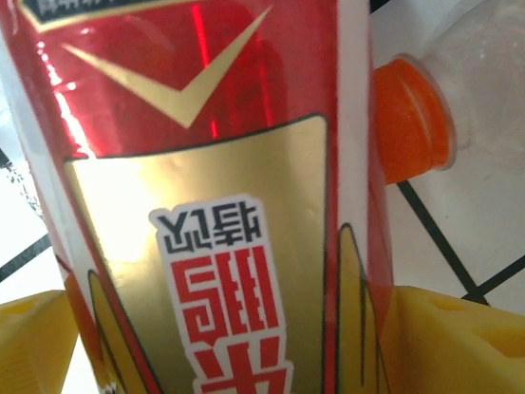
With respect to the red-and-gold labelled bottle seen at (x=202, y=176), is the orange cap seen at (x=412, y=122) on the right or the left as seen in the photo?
Right.

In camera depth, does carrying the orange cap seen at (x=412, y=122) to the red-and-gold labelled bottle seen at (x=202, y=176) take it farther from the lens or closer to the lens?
Closer.

